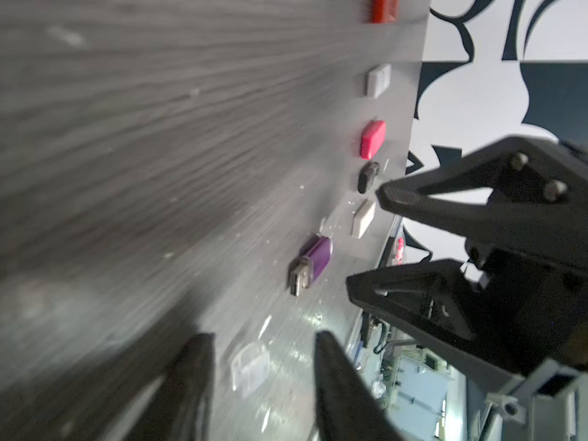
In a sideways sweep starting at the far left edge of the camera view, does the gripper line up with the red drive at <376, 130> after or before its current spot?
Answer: After
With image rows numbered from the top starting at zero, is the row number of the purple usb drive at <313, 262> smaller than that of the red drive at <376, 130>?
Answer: No
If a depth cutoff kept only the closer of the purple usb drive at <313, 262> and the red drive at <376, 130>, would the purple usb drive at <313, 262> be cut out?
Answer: No
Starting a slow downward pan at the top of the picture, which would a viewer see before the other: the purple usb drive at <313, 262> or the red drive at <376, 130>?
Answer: The red drive
